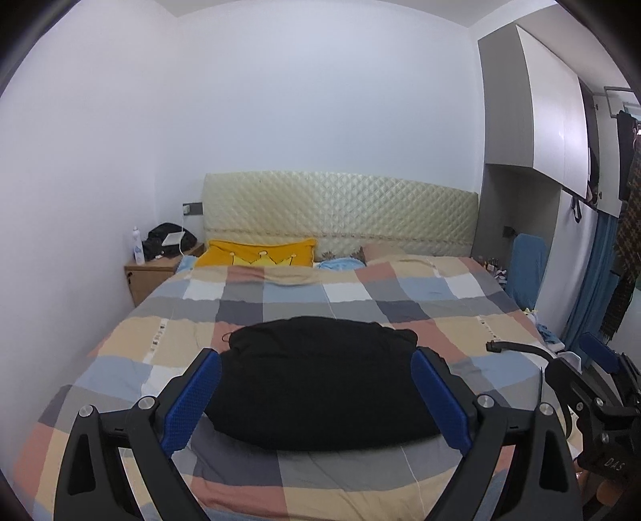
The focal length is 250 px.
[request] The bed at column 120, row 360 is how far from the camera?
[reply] 55.2 cm
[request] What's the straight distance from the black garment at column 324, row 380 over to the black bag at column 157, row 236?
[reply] 156.8 cm
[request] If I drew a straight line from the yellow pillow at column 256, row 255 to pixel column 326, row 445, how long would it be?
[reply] 103.4 cm
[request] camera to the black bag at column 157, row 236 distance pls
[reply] 141.8 cm
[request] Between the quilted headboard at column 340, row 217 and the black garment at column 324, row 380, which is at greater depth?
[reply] the quilted headboard
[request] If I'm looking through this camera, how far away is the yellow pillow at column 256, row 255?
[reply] 125.5 cm
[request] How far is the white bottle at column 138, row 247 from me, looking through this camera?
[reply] 116.0 cm
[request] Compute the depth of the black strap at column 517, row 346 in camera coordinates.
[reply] 67.7 cm
